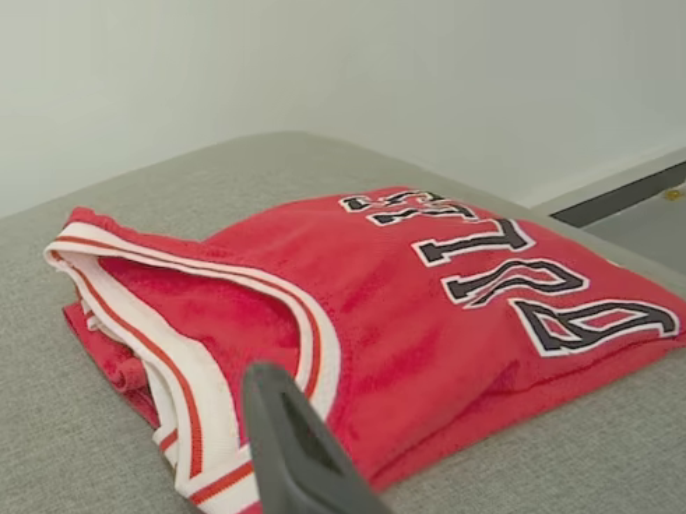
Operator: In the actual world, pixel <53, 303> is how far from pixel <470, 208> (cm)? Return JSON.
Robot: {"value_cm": 20.6}
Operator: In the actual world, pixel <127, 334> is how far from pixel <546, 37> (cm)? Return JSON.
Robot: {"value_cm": 72.9}
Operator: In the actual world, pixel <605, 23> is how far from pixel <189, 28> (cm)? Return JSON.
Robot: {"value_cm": 49.1}
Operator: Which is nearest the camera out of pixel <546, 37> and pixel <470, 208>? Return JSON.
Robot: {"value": "pixel <470, 208>"}
